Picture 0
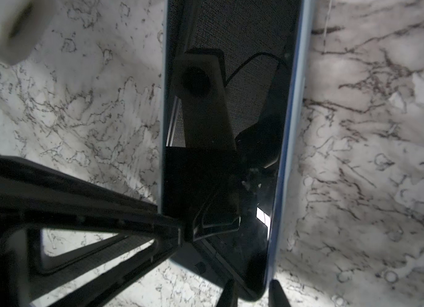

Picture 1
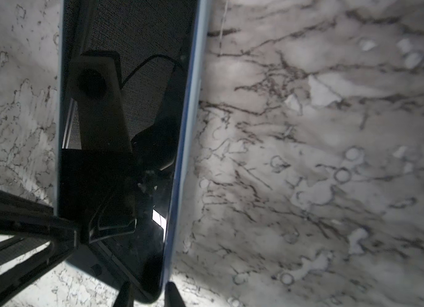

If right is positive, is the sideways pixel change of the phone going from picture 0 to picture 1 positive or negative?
Negative.
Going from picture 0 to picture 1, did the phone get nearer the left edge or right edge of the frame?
Left edge.
